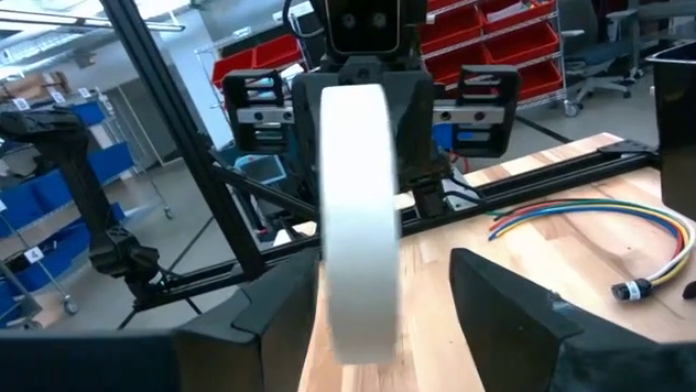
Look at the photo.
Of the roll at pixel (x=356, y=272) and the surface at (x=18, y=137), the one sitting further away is the surface at (x=18, y=137).
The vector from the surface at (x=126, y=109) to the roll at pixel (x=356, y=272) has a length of 5.53 m.
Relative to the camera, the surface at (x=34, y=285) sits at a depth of 3.00 m.
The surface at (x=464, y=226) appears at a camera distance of 0.62 m.
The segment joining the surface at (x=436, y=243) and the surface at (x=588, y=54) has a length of 3.62 m.
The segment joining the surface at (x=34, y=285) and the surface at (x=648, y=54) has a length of 5.98 m.
